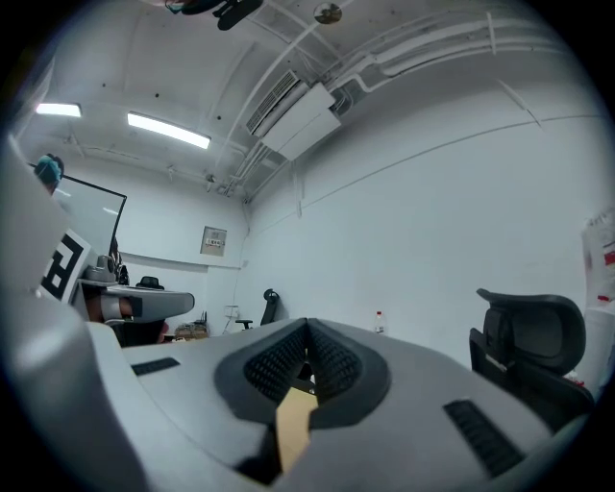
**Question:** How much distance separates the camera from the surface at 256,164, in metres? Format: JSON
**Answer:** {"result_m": 2.18}

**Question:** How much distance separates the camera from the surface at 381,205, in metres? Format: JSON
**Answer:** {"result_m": 1.07}

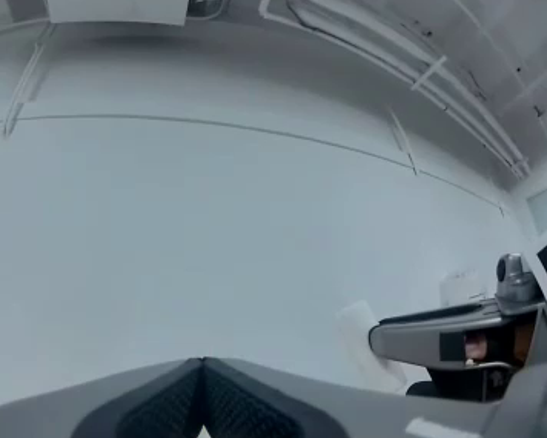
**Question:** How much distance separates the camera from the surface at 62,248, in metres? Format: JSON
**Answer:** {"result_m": 0.58}

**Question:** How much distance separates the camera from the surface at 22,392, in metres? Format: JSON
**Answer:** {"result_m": 0.33}

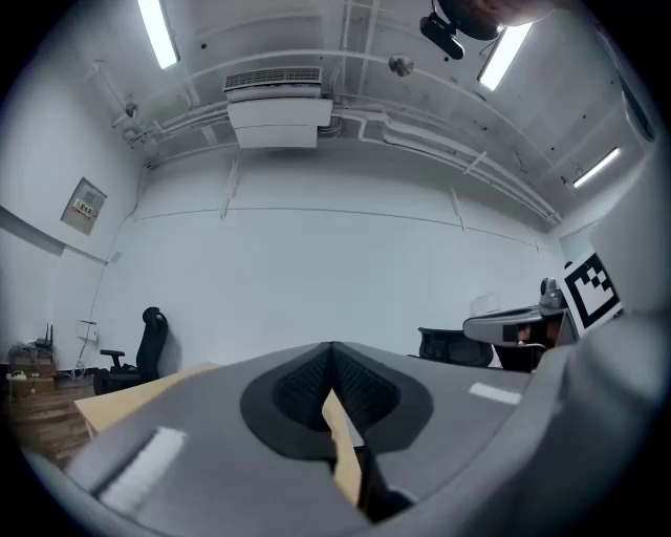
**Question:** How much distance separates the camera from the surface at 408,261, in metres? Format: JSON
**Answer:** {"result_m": 1.33}

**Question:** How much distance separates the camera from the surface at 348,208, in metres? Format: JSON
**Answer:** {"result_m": 1.44}

